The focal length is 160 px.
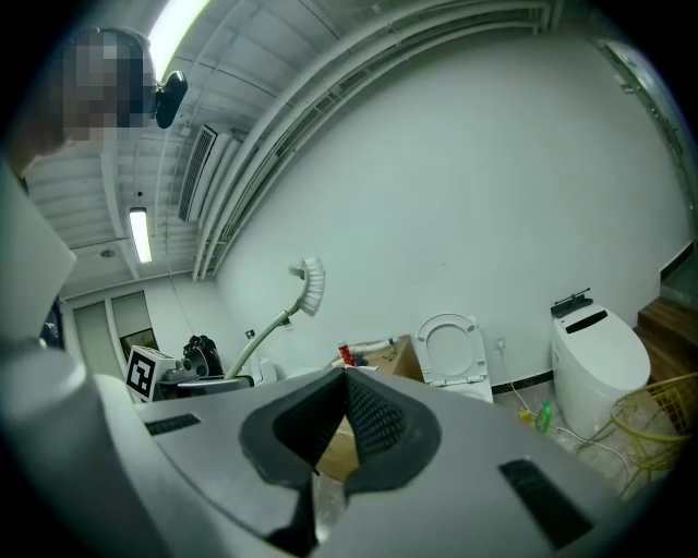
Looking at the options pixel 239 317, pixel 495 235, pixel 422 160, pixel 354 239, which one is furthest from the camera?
pixel 239 317

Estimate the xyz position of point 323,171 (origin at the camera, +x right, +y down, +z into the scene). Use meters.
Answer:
(-0.216, -0.907, 1.194)

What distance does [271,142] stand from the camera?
1008 mm

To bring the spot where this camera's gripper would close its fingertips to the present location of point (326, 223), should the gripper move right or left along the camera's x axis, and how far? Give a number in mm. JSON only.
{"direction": "left", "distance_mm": 179}

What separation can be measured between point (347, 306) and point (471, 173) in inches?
48.87

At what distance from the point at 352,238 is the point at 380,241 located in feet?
0.695

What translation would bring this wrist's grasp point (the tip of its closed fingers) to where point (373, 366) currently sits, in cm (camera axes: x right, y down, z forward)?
(14.5, 43.7, 78.7)

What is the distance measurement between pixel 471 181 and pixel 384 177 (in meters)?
0.541

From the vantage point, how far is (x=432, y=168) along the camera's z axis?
0.820m

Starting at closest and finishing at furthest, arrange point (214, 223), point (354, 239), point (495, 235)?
point (495, 235) → point (354, 239) → point (214, 223)

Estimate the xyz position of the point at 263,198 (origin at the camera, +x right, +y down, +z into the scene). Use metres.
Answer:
(-0.987, -0.955, 1.644)

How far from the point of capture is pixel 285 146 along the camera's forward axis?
123.1cm

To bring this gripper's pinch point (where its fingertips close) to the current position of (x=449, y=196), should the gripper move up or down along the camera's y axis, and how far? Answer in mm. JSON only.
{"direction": "up", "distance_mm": 551}

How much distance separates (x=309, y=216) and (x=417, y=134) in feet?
3.365

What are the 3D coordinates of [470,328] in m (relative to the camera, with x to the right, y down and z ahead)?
(0.587, 0.225, 0.683)

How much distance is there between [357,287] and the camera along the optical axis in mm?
1235

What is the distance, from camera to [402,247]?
1.013 m

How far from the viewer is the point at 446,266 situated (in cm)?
89.7

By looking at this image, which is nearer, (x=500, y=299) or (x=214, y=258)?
(x=500, y=299)

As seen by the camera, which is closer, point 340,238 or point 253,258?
point 340,238

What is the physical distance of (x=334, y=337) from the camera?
144.1 centimetres

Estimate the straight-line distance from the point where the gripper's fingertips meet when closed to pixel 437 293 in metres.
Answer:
1.006

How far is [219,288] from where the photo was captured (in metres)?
2.788

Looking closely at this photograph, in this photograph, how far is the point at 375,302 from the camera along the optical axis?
117.7cm

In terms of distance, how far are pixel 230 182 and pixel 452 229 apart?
5.939 ft

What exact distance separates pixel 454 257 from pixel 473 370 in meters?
0.626

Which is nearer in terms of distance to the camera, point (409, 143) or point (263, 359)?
point (409, 143)
